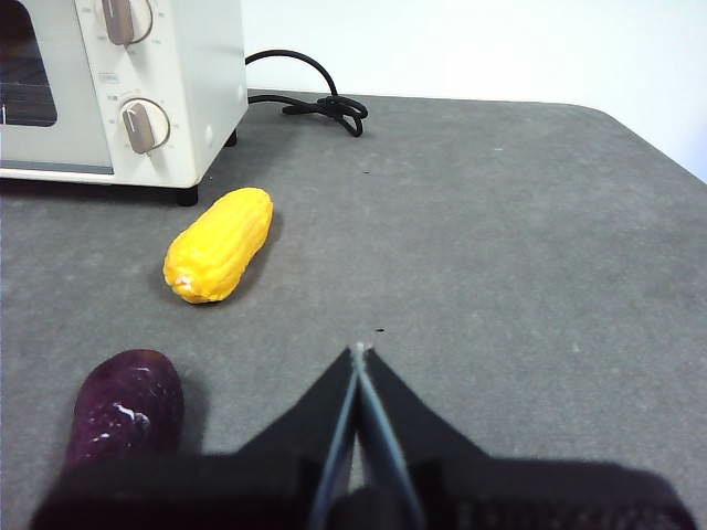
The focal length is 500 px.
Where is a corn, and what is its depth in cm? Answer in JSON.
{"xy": [207, 258], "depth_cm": 30.3}
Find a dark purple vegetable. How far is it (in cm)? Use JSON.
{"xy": [128, 411], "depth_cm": 20.0}
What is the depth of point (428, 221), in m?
0.440
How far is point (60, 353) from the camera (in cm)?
28.0
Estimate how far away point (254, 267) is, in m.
0.363
